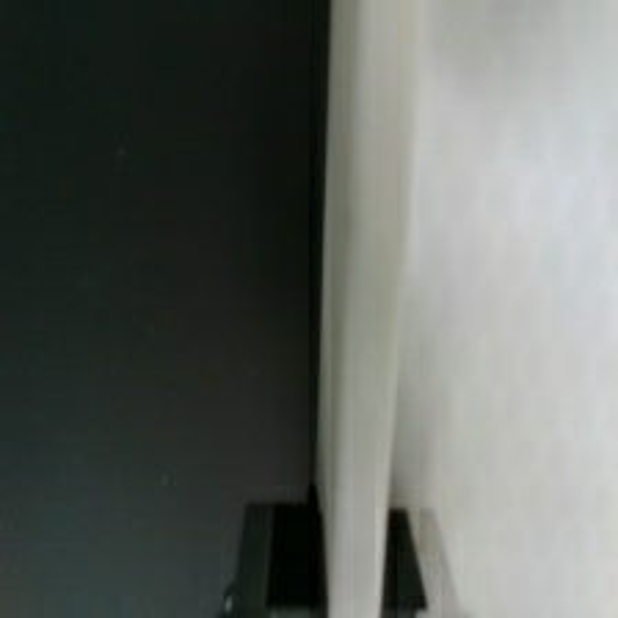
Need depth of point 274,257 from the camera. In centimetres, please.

9.9 centimetres.

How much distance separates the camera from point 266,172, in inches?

3.7 inches.

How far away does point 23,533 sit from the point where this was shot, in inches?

4.6 inches.

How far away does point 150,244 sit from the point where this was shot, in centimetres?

9.9 centimetres.

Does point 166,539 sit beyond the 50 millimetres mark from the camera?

Yes.

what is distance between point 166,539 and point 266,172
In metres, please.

0.061 metres.

